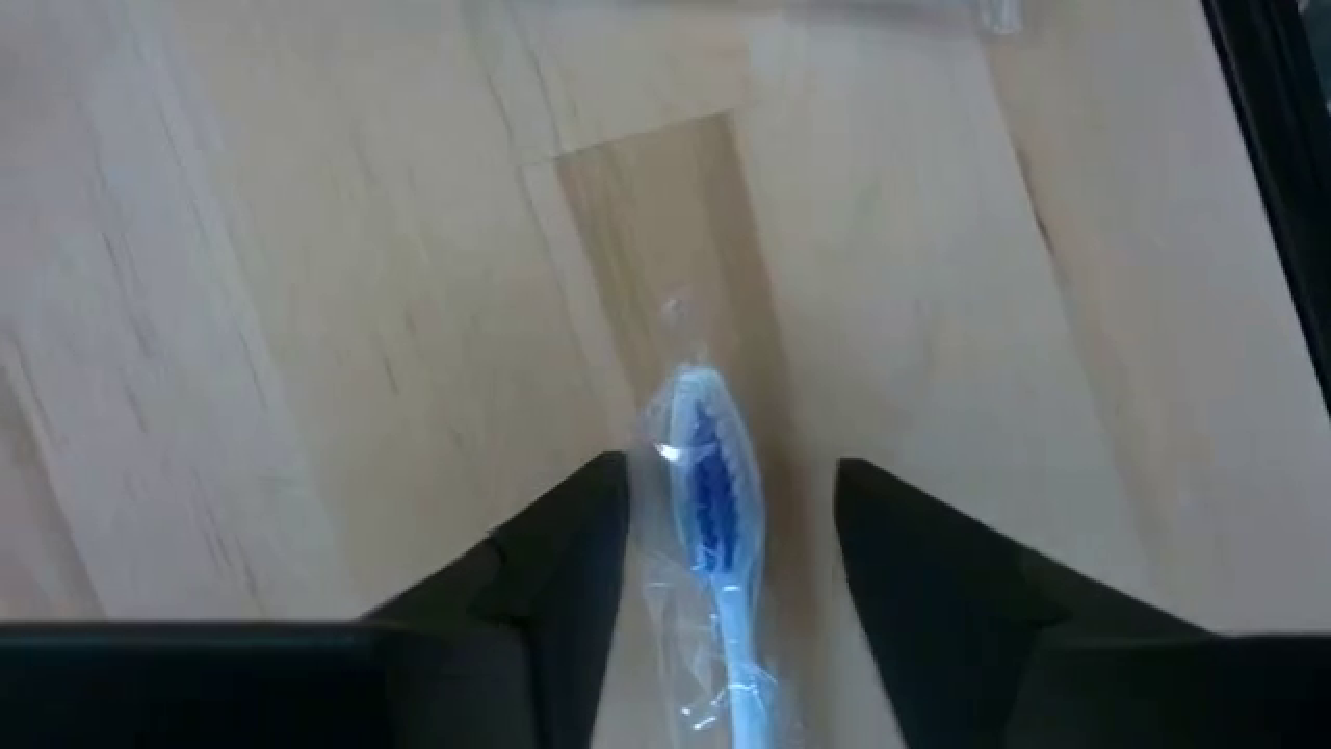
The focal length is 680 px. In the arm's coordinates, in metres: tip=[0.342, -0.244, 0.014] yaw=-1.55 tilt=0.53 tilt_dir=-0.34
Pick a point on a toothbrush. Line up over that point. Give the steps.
Toothbrush: at (714, 471)
Going straight down, the gripper lands at: (731, 497)
Offset right in the picture ~ -0.004 m
Offset up in the picture ~ 0.004 m
Picture right, in the arm's axes = (cos(yaw), sin(yaw)) = (cos(-1.55), sin(-1.55)) = (0.021, -1.000)
Picture up, in the arm's axes = (-sin(yaw), cos(yaw)) = (1.000, 0.021)
Move = offset right * picture right + offset up * picture up = -0.004 * (0.021, -1.000) + 0.004 * (1.000, 0.021) = (0.004, 0.004) m
Target = tip + move = (0.342, -0.244) + (0.004, 0.004) = (0.346, -0.240) m
Distance to move = sqrt(0.004**2 + 0.004**2) = 0.006 m
Lined up before the move (within 0.02 m)? 0.006 < 0.02, so yes
